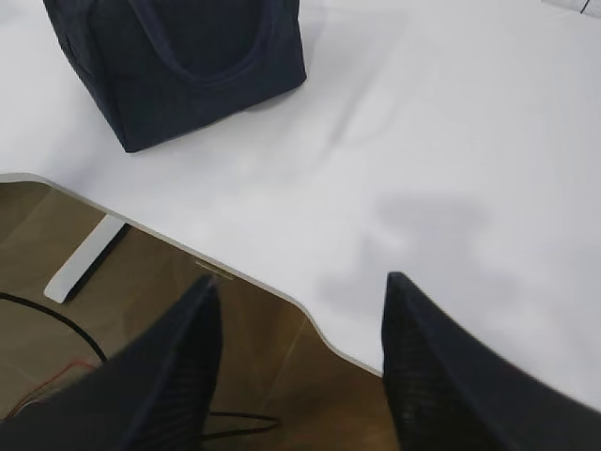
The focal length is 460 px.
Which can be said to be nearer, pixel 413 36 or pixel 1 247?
pixel 413 36

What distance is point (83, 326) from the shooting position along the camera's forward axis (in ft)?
3.641

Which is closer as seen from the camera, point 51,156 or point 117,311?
point 51,156

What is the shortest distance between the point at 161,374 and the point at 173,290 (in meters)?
1.136

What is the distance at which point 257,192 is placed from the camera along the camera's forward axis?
48.4 cm

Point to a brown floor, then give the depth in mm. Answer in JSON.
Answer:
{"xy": [273, 377], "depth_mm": 1064}

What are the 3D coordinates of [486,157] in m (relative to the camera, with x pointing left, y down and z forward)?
(-0.204, -0.057, 0.514)

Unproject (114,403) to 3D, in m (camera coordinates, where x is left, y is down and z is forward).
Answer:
(0.027, 0.028, 0.067)

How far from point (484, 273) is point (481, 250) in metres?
0.025

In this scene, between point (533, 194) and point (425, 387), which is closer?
point (425, 387)

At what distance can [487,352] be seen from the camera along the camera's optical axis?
0.269 feet

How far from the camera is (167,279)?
1171 millimetres

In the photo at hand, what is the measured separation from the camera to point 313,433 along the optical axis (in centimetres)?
100.9

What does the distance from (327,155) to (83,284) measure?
0.912 m

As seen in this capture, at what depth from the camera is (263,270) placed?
17.26 inches

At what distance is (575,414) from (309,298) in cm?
36.8

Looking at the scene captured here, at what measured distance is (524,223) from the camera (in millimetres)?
471

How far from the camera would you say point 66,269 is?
116.5 centimetres
